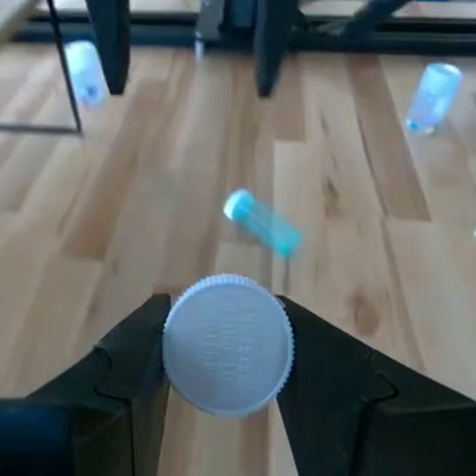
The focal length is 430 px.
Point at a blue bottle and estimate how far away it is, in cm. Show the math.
Location: (246, 212)
Edges: (229, 197), (298, 249)
Size in the image = sqrt((298 - 229)**2 + (249 - 197)**2) = 86 px
True size ~ 6.9 cm
Distance = focal length * true size / size in the image = 430 * 6.9 / 86 = 34.5 cm
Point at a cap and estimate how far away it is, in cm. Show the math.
Location: (226, 329)
Edges: (228, 275), (228, 415)
Size in the image = 415 - 275 = 140 px
True size ~ 2.8 cm
Distance = focal length * true size / size in the image = 430 * 2.8 / 140 = 8.6 cm
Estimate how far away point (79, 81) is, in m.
0.48
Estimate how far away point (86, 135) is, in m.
0.46
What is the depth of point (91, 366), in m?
0.07
